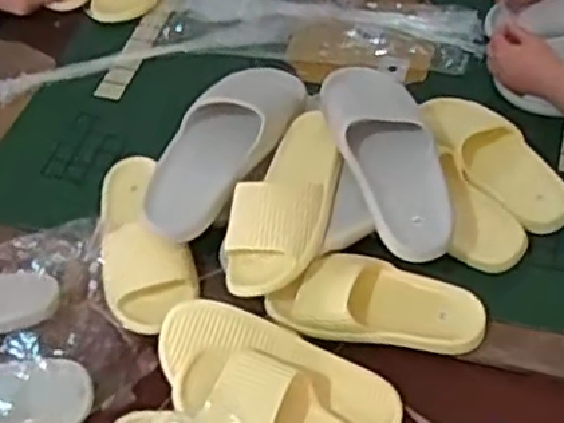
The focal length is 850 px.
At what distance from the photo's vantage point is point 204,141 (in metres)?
1.085

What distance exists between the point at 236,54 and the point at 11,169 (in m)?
0.360

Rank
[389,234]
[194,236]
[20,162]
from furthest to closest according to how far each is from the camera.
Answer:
[20,162]
[194,236]
[389,234]

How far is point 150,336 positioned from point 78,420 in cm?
11.7

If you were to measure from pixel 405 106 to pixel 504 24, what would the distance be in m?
0.321

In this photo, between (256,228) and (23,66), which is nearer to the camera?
(256,228)

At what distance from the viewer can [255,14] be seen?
131.0 cm

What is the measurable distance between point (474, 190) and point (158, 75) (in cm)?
53.8

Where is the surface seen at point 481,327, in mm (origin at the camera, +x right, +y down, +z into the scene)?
(226, 131, 946)

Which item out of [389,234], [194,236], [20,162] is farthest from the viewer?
[20,162]

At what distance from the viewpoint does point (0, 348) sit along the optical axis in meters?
0.985

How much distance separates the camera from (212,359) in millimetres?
911

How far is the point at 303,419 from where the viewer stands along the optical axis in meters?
0.864

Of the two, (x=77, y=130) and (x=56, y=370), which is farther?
(x=77, y=130)

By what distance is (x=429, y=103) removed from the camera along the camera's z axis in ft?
3.775

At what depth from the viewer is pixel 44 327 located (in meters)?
1.014

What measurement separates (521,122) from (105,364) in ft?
2.107

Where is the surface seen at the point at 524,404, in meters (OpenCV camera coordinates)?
(0.268, 0.214, 0.924)

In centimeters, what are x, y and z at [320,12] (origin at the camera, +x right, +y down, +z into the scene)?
(6.2, -31.8, 133.9)

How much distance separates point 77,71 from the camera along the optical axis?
4.417 feet

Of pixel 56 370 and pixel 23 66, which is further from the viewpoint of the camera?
pixel 23 66

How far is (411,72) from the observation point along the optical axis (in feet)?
4.113

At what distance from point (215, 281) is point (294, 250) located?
11.0 cm
